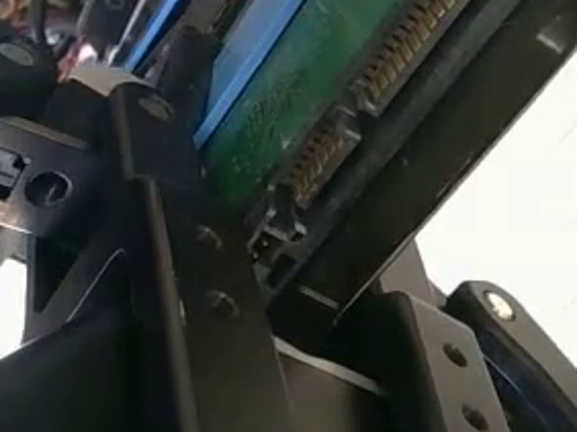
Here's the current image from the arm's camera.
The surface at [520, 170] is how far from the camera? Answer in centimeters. 42.5 centimeters.
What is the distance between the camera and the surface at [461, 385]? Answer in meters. 0.098 meters.
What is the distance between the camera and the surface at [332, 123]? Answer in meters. 0.102 meters.
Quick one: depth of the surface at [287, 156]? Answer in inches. 4.2 inches.
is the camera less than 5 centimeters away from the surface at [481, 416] No.
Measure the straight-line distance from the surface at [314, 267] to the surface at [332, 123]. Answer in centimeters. 2.0 centimeters.
